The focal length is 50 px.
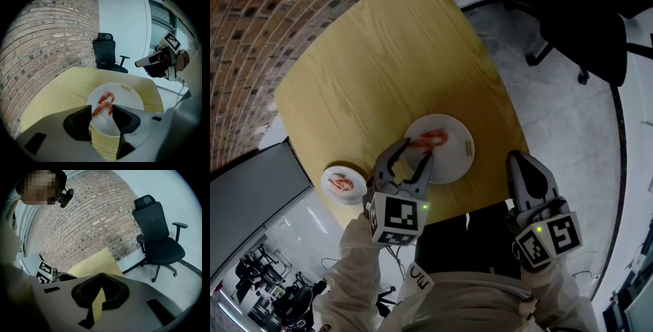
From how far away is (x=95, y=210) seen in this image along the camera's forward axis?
59.9 cm

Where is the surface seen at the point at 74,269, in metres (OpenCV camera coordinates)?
(-0.302, 0.229, 0.477)

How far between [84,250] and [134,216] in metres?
1.009

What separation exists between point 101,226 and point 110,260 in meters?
0.580

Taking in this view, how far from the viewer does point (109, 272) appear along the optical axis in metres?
0.196

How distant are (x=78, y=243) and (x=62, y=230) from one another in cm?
37.5

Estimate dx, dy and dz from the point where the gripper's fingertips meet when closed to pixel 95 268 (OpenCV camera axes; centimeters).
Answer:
(-3.3, 6.8, 18.0)

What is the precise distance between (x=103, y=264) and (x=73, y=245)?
0.700 m

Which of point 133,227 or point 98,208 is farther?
point 133,227

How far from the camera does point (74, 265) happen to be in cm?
61.7

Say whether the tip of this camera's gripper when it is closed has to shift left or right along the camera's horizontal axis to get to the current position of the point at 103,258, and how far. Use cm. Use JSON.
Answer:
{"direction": "right", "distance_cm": 2.3}

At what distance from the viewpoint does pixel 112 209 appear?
1.961 ft

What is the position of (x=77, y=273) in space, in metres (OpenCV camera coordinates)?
(-0.203, 0.205, 0.346)

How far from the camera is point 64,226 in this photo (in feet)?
2.105

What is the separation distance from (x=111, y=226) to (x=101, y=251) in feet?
1.371

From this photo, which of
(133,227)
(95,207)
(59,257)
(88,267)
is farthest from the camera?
(59,257)

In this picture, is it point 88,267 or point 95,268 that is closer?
point 95,268

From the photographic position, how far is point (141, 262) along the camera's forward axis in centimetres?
79.9

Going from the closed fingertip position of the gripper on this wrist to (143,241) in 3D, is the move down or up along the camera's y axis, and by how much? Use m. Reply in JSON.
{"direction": "up", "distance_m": 0.136}

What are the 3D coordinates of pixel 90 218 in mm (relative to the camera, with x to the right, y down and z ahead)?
(-162, -466, 633)

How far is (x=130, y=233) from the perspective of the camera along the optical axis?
70.9 centimetres

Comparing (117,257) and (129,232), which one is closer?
(129,232)

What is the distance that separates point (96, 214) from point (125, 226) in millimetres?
493

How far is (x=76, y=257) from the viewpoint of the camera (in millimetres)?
808

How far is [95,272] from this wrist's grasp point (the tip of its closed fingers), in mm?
161

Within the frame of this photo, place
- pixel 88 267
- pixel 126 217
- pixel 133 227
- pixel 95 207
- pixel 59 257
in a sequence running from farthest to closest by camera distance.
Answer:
pixel 59 257 > pixel 133 227 > pixel 126 217 > pixel 95 207 > pixel 88 267

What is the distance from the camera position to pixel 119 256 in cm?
82.6
